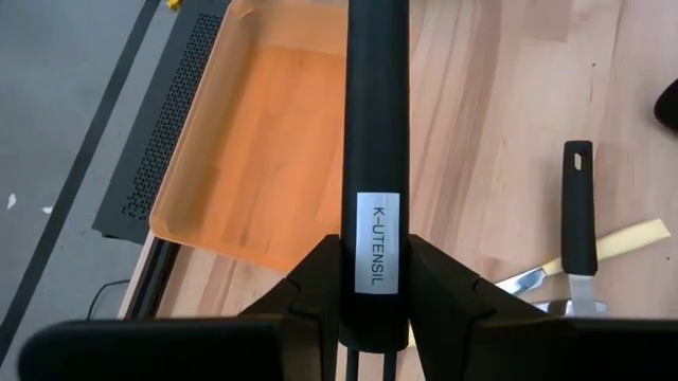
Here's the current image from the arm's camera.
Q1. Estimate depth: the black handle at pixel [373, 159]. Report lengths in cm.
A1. approx. 10 centimeters

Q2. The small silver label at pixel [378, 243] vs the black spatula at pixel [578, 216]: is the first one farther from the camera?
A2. no

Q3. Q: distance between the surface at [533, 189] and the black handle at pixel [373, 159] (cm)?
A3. approx. 30 centimeters

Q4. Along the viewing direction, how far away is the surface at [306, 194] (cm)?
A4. approx. 36 centimeters

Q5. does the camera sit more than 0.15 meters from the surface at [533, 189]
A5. yes

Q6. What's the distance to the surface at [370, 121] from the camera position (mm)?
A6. approx. 99 millimeters

